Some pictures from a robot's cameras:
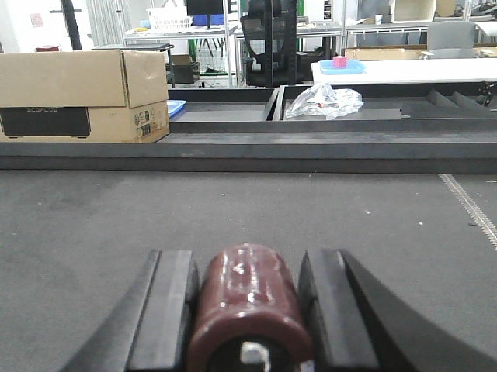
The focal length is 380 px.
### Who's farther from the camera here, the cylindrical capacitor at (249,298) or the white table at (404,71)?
white table

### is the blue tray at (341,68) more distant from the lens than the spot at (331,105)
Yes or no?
Yes.

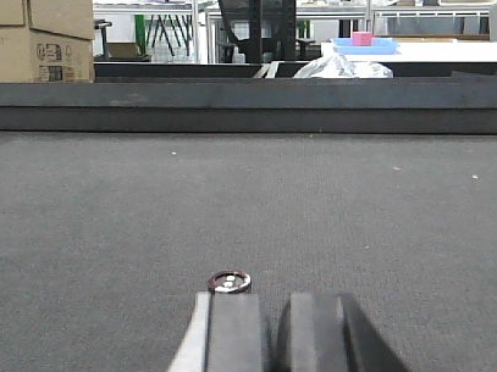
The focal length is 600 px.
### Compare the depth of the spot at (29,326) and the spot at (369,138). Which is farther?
spot at (369,138)

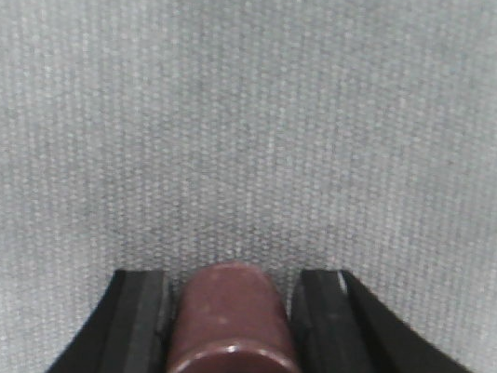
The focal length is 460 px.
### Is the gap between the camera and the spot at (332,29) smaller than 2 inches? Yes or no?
No.

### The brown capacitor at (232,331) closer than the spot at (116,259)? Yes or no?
Yes.

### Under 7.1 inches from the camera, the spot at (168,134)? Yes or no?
Yes.

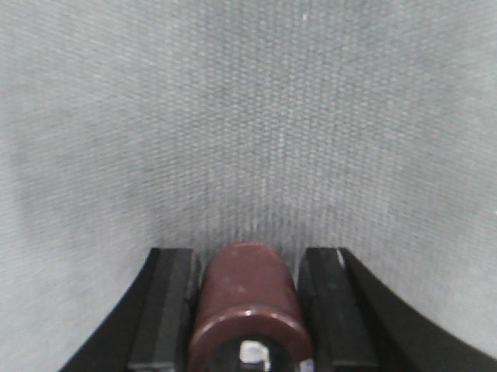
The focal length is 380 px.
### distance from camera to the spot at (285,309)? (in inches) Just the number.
3.4

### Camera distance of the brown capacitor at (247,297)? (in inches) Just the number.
3.4

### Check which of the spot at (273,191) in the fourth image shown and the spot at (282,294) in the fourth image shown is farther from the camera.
spot at (273,191) in the fourth image shown

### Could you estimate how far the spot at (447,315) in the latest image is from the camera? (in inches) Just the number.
5.2

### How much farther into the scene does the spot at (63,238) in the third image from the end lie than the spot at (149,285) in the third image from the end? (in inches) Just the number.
3.6

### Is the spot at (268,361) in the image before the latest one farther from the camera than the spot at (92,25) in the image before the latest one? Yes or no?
No.

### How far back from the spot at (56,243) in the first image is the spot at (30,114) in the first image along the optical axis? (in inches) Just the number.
9.9

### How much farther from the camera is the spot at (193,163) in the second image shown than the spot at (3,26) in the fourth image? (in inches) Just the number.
26.3

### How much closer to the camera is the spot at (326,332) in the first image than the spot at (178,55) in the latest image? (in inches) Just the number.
1.2

